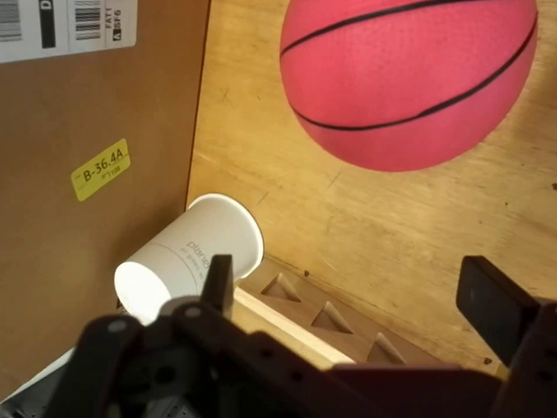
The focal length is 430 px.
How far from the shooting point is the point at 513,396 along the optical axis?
7.8cm

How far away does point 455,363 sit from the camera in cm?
33.8

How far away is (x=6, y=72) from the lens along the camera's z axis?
0.649 feet

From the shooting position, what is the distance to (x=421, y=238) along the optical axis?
311mm

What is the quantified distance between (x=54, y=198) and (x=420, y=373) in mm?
237

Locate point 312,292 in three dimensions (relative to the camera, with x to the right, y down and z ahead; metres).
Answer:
(0.029, 0.072, 0.367)

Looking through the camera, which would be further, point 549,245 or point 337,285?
point 337,285

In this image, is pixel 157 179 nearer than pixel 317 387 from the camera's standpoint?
No

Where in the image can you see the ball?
[407, 87]

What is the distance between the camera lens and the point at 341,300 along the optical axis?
1.202ft

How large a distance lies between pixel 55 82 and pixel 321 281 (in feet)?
0.82

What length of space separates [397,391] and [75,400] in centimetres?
6.5

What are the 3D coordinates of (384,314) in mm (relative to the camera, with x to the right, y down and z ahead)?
(87, 87, 352)

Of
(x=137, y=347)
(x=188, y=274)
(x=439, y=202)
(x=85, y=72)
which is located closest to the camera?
(x=137, y=347)

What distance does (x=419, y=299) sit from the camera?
13.06 inches

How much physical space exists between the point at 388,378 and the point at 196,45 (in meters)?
0.29

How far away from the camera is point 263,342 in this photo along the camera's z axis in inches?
3.73

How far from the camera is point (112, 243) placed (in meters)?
0.33
